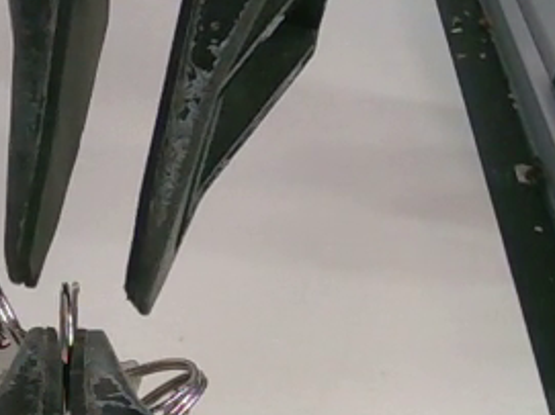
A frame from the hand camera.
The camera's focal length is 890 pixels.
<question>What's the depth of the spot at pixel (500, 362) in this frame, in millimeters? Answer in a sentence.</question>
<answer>The spot at pixel (500, 362) is at a depth of 369 mm.</answer>
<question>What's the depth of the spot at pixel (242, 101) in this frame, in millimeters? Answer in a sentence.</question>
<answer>The spot at pixel (242, 101) is at a depth of 179 mm.</answer>
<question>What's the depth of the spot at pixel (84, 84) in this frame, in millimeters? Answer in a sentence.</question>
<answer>The spot at pixel (84, 84) is at a depth of 166 mm.</answer>
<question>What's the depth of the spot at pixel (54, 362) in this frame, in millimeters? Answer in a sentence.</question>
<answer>The spot at pixel (54, 362) is at a depth of 121 mm.</answer>
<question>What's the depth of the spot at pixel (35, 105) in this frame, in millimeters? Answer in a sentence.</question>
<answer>The spot at pixel (35, 105) is at a depth of 143 mm.</answer>
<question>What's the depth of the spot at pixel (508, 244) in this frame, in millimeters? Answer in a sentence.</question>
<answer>The spot at pixel (508, 244) is at a depth of 444 mm.</answer>
